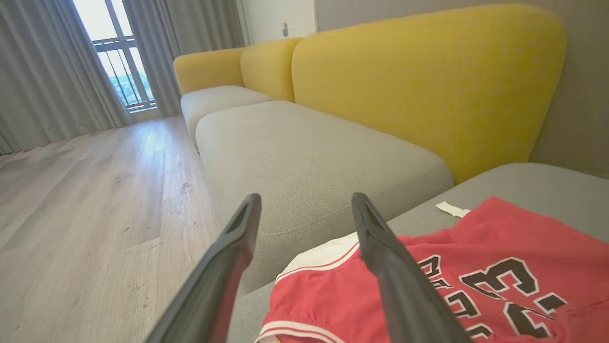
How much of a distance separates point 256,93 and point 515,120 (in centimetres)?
148.7

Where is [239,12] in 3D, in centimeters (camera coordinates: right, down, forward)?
(-80.4, -209.6, 281.6)

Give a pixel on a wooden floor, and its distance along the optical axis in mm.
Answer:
(94, 190), 1363 mm

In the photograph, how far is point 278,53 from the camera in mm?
1441

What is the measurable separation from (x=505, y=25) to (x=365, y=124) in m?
0.49

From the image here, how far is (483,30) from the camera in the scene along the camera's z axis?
0.50 metres

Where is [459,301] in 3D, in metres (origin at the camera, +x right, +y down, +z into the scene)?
(0.143, 0.111, 0.210)

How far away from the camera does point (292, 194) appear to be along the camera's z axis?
0.49 metres

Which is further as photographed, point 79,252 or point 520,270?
point 79,252

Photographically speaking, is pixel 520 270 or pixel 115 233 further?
pixel 115 233

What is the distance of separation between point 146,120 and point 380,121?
3.10 m

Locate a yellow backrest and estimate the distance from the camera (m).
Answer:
(427, 85), 0.636 m

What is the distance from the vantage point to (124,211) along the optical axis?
1.14 meters

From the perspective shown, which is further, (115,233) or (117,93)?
(117,93)

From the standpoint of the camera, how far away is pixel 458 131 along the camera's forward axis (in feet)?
1.95

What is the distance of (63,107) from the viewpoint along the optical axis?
2447 mm

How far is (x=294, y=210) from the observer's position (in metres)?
0.45

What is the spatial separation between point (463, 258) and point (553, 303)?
0.279ft

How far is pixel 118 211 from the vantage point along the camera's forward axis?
1.15 m

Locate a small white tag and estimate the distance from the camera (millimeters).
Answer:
[452,209], 377 millimeters
